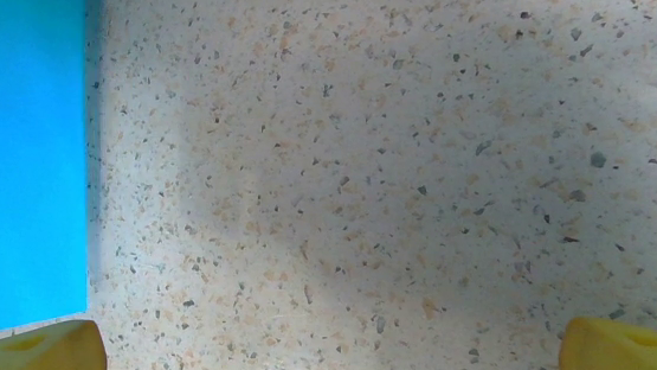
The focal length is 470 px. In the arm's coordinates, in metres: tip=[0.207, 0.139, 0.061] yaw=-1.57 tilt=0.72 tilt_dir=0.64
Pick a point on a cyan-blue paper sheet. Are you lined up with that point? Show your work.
Cyan-blue paper sheet: at (36, 147)
Spot straight below the gripper: (411, 300)
Error right in the picture ≈ -0.138 m
Error up in the picture ≈ 0.054 m
Picture right, in the arm's axes = (cos(yaw), sin(yaw)) = (cos(-1.57), sin(-1.57)) = (0.001, -1.000)
Picture up, in the arm's axes = (-sin(yaw), cos(yaw)) = (1.000, 0.001)
Move = error right × picture right + error up × picture up = -0.138 × (0.001, -1.000) + 0.054 × (1.000, 0.001) = (0.054, 0.138) m
New position = tip + move = (0.207, 0.139) + (0.054, 0.138) = (0.261, 0.277) m
Length of the move = √(0.054² + 0.138²) = 0.148 m
Lined up (within 0.02 m)? 0.148 ≥ 0.02, so no
